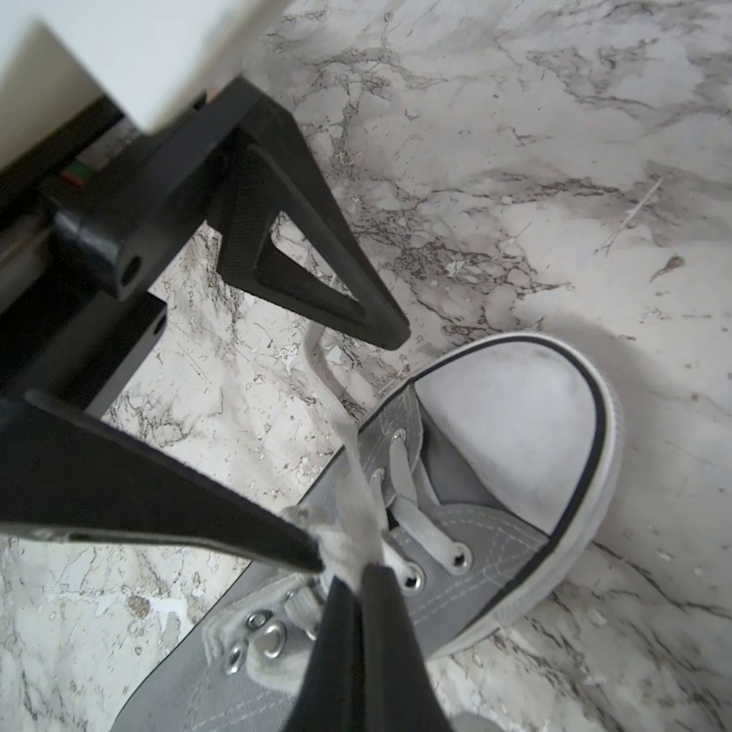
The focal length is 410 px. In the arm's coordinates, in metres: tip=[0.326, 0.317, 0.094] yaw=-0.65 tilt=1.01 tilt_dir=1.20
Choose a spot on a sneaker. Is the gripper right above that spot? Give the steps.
Sneaker: pixel (490, 448)
Where the gripper would land: (408, 597)
Offset right in the picture ≈ 0.031 m
Offset up in the picture ≈ 0.042 m
Picture right, in the arm's axes = (cos(yaw), sin(yaw)) = (cos(-0.65), sin(-0.65)) = (0.796, -0.605)
Picture up, in the arm's axes = (-sin(yaw), cos(yaw)) = (0.605, 0.796)
Move = offset right × picture right + offset up × picture up = 0.031 × (0.796, -0.605) + 0.042 × (0.605, 0.796) = (0.050, 0.015) m
Goal = tip + move = (0.326, 0.317) + (0.050, 0.015) = (0.376, 0.332) m
Distance to move = √(0.050² + 0.015²) = 0.052 m
Lined up (within 0.02 m)? 0.052 ≥ 0.02, so no
